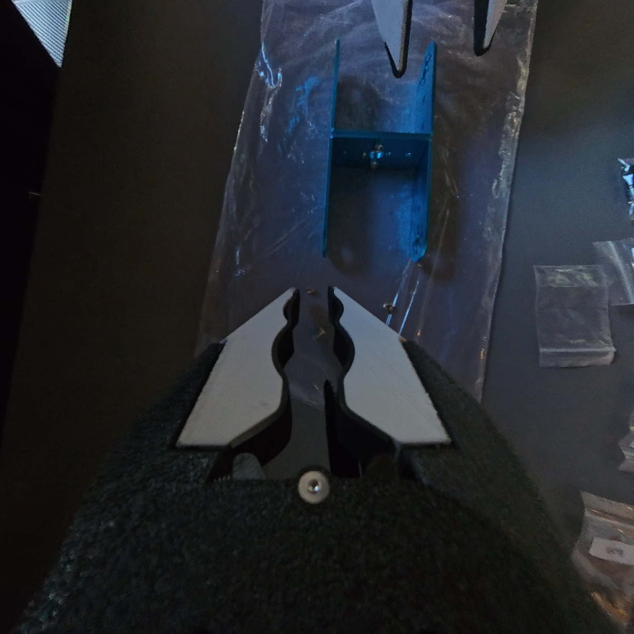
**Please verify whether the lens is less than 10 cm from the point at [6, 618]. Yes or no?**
No.

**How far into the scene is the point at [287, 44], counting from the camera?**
17.8 cm.

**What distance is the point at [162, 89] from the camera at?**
17.8 cm.

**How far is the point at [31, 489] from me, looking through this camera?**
15.9 cm.

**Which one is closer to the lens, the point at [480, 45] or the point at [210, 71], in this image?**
The point at [480, 45].

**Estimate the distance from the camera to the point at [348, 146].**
15.2 cm.

